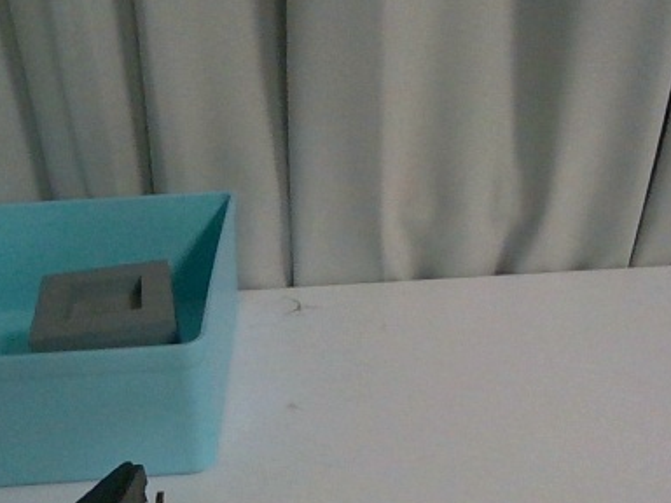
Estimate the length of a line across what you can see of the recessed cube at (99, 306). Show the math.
Actual size ~ 8.9 cm
Edges: (36, 312), (174, 301)
Apparent size = sqrt((174 - 36)**2 + (312 - 301)**2) = 138 px
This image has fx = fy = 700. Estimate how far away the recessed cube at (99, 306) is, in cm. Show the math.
Depth = focal length * actual size / apparent size = 700 * 8.9 / 138 = 45.1 cm
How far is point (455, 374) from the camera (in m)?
0.52
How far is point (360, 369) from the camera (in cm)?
52.9
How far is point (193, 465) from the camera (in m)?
0.43
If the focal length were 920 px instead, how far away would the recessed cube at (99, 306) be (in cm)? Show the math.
Depth = focal length * actual size / apparent size = 920 * 8.9 / 138 = 59.3 cm
